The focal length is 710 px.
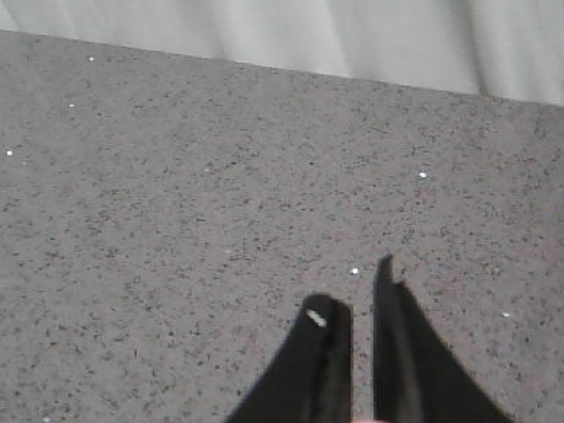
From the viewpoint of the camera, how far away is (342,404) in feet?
0.279

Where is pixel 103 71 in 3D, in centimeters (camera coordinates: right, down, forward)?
(-16.9, -13.3, 69.3)

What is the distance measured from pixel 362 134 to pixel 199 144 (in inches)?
5.14

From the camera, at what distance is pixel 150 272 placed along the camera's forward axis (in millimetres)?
478

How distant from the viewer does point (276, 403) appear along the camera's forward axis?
0.083 metres

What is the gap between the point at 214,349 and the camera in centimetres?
42.1

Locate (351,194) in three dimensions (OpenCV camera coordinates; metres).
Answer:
(0.048, -0.012, 0.493)

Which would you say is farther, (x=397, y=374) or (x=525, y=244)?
(x=525, y=244)

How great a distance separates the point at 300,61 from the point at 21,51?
1.030 ft

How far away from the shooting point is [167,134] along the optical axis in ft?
1.944

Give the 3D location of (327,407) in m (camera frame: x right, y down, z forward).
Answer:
(0.005, 0.022, 0.082)

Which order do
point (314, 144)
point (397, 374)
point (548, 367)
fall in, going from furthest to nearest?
point (314, 144)
point (548, 367)
point (397, 374)

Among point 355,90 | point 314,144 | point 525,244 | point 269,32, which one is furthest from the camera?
point 269,32

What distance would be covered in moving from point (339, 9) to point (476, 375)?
317mm

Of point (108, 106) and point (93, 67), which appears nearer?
point (108, 106)

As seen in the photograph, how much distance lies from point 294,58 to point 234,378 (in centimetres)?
32.1

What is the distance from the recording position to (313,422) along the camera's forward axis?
0.079 meters

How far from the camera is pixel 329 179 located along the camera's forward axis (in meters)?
0.510

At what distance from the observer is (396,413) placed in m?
0.079

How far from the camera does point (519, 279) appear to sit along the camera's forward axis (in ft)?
1.342

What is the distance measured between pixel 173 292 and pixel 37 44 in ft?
1.381

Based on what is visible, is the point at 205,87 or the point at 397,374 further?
the point at 205,87

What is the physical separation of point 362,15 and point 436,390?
0.504m
